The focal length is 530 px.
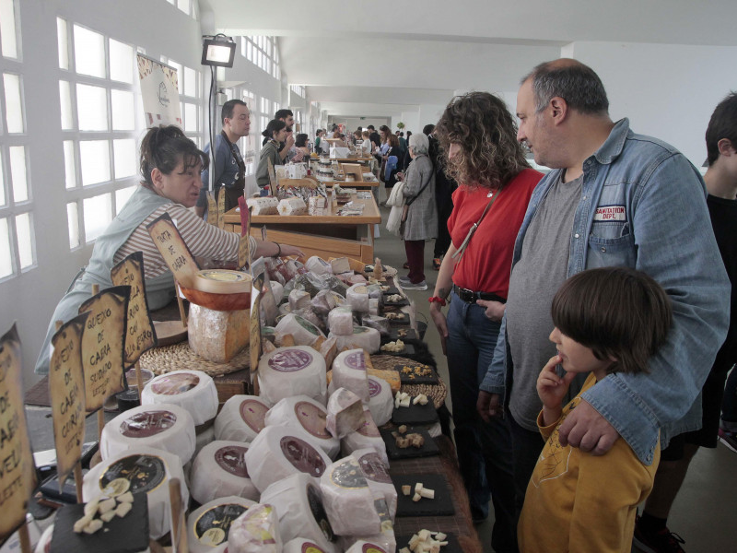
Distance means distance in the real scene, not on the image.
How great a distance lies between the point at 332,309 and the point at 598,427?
994 mm

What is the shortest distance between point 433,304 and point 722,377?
104cm

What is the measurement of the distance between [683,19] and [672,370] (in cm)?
754

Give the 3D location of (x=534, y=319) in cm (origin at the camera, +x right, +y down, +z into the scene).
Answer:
(44, 11, 141)

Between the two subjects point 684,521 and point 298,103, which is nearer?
point 684,521

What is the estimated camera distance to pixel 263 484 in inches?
35.3

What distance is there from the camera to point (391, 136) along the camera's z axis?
37.8 ft

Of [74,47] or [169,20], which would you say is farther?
[169,20]

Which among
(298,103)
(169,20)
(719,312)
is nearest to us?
(719,312)

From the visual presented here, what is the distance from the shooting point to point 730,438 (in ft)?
9.43

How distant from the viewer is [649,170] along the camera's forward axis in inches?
43.2

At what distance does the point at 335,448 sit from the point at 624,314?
24.9 inches

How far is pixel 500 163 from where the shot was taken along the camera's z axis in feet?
5.96

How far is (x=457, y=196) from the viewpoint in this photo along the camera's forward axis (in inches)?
81.3

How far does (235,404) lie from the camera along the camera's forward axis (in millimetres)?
1105

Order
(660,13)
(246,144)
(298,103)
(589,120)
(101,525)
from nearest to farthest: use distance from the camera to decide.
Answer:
1. (101,525)
2. (589,120)
3. (660,13)
4. (246,144)
5. (298,103)

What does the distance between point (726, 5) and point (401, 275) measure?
535 cm

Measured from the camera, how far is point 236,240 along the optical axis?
1957 millimetres

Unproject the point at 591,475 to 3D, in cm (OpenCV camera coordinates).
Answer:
(46, 41, 109)

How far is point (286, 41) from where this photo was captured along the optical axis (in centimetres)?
1280

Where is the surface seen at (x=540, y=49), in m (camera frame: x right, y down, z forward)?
(3.60, -4.76, 11.10)

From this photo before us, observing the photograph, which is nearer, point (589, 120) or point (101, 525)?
point (101, 525)

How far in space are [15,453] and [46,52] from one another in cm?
304
